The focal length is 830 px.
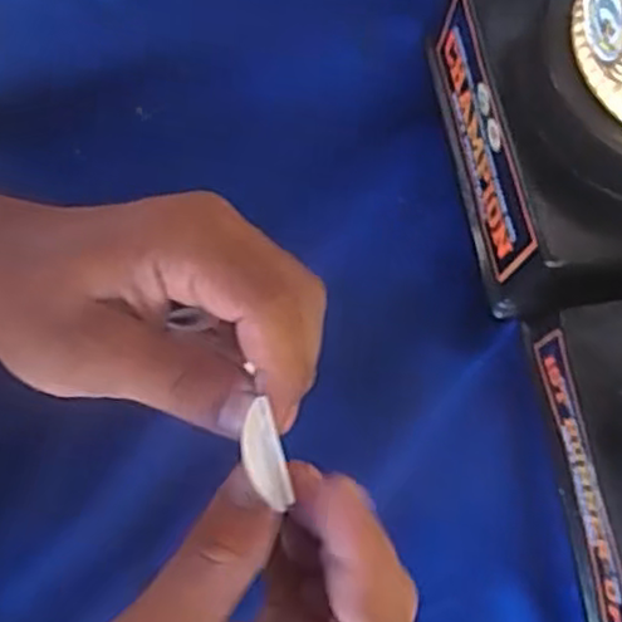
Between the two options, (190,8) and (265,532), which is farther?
(190,8)

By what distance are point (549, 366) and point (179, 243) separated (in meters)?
0.239

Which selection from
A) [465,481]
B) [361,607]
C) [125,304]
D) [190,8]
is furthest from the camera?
[190,8]

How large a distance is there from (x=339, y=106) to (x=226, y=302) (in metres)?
0.251

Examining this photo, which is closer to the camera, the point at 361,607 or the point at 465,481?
the point at 361,607

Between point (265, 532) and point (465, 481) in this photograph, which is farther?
point (465, 481)

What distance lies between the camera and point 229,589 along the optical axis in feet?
0.809

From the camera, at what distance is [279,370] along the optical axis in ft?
0.844

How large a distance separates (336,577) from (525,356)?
0.241 m

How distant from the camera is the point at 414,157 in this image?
0.477 m

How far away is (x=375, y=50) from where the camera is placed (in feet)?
1.568

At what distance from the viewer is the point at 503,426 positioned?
1.438ft

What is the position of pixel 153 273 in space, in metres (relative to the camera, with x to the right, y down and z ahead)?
(-0.048, -0.012, 0.257)

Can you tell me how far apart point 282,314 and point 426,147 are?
0.255 metres

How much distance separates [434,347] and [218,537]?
0.216m

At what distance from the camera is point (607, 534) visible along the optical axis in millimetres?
405

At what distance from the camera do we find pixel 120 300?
0.265 m

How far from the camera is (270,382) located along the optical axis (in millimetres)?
257

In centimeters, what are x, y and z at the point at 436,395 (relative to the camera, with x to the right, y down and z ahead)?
(6.3, 4.2, 43.1)

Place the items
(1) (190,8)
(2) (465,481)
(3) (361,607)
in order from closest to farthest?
1. (3) (361,607)
2. (2) (465,481)
3. (1) (190,8)

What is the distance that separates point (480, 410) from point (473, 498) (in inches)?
1.70

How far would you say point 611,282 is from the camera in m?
0.418

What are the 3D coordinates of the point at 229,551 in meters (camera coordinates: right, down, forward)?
(-0.024, 0.068, 0.248)
